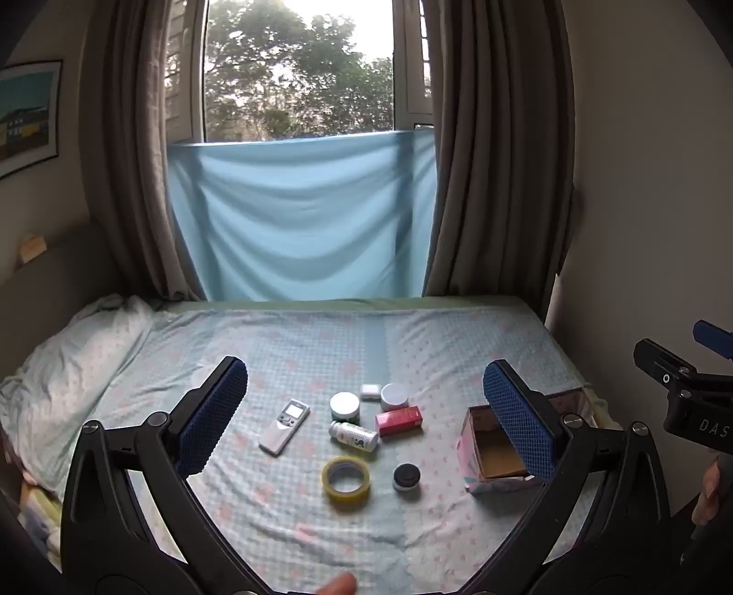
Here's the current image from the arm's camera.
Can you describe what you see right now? Several small items, including a remote, a roll of tape, a white bottle and an open box, lie on a patterned bed cover in front of a curtained window.
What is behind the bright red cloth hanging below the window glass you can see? The hanging cloth is light blue, not red.
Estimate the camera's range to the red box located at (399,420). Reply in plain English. Seen from the camera, the red box located at (399,420) lies at a depth of 592 millimeters.
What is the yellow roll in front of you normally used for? Sticking or sealing things
